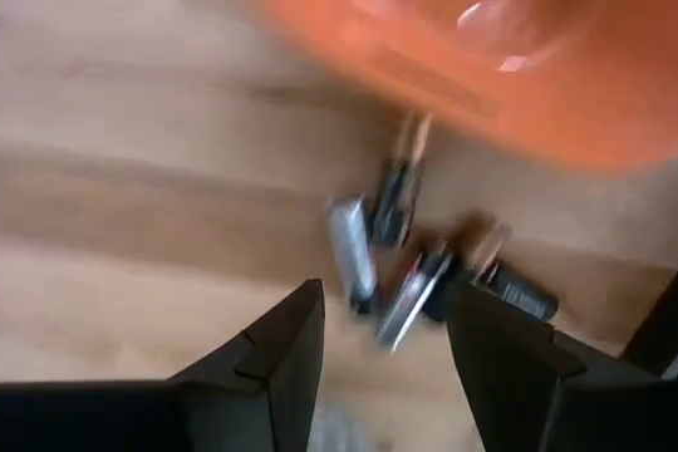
Operator: How far apart sideways are the gripper tips and the orange plastic tray at 534,75, and in what direction?
Robot: right by 4.4 centimetres
Operator: How far forward of the tool tip is the orange plastic tray at 534,75, along the tool axis?
Robot: roughly 3.5 centimetres
Operator: How should the TCP move vertically in its camera image, up or down, to point straight at the orange plastic tray at 534,75?
Robot: up
